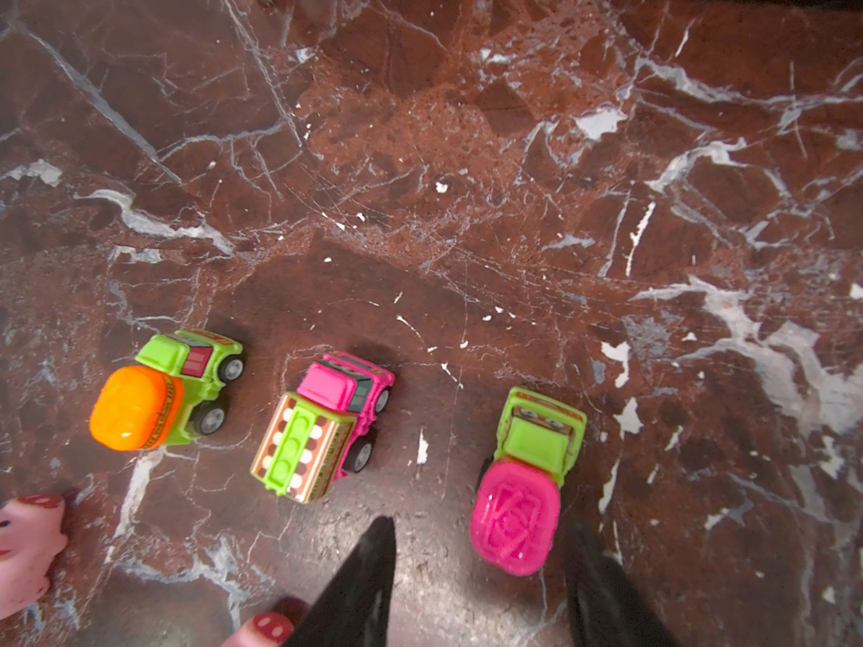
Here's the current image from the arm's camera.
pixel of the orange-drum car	[161, 392]
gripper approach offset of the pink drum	1.9 centimeters
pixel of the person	Not in the image
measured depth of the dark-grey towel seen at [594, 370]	Not in this picture
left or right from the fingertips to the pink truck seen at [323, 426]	Left
